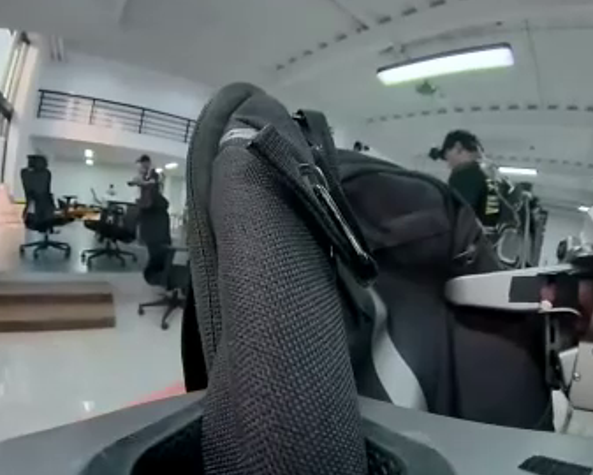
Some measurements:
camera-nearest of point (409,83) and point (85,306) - Point (85,306).
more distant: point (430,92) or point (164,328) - Point (430,92).
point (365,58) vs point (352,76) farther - Point (352,76).
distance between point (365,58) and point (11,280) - 4.2 m.
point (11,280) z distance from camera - 1.6 m.
